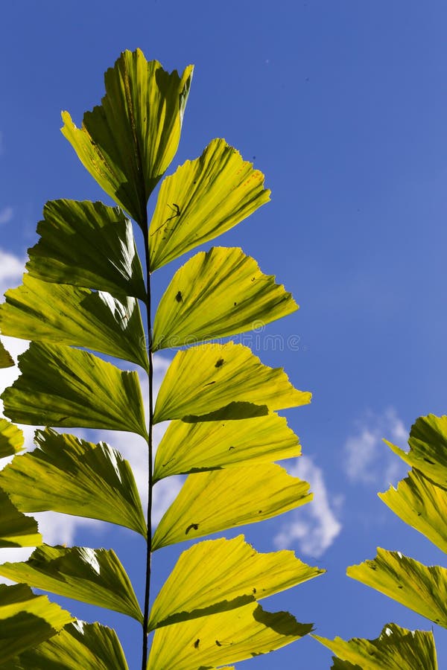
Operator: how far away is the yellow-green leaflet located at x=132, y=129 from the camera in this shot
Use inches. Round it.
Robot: The yellow-green leaflet located at x=132, y=129 sits about 46 in away.
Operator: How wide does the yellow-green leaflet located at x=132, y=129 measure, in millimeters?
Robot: Close to 160 mm.
